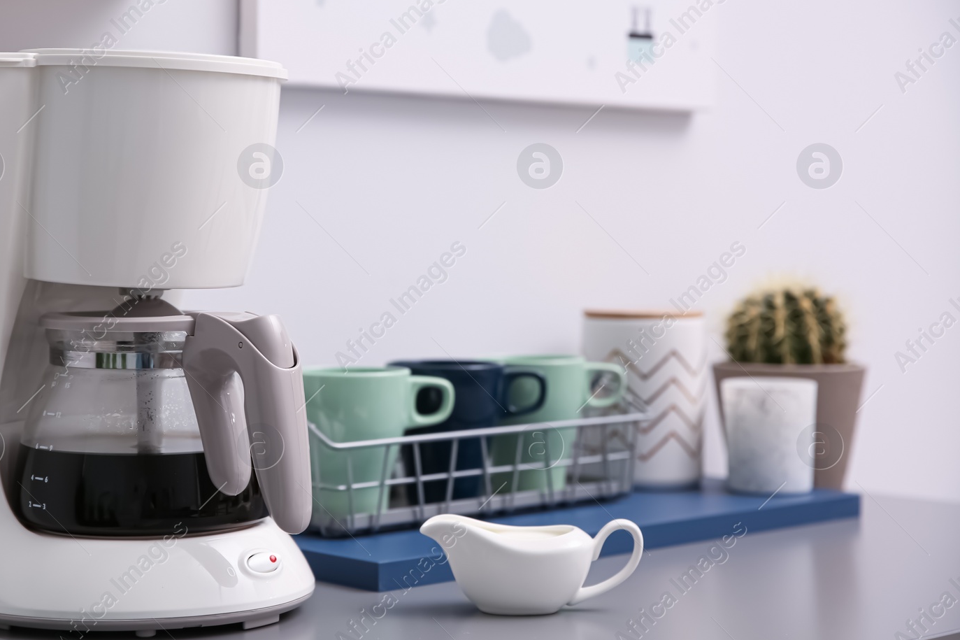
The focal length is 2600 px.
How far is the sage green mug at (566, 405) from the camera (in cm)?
170.0
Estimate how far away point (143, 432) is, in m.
1.430
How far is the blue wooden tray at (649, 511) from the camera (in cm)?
165.4
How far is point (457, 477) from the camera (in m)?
1.660
